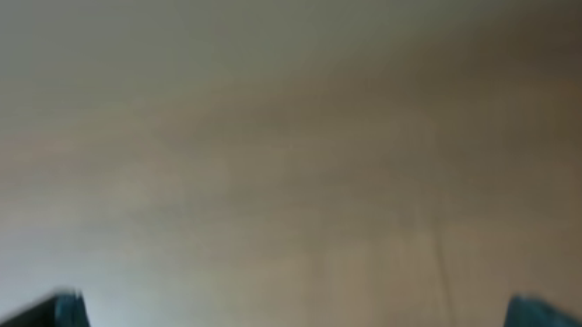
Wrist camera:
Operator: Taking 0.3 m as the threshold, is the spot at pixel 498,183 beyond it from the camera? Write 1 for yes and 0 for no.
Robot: 1
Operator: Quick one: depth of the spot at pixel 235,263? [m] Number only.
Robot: 0.427
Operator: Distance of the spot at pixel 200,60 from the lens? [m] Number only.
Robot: 0.600
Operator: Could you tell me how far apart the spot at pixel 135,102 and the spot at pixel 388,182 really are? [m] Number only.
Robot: 0.393
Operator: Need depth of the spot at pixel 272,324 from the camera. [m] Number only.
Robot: 0.378
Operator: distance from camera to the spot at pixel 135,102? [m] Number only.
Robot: 0.647
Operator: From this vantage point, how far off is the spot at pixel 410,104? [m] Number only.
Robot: 0.498
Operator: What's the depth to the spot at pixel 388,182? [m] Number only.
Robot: 0.438
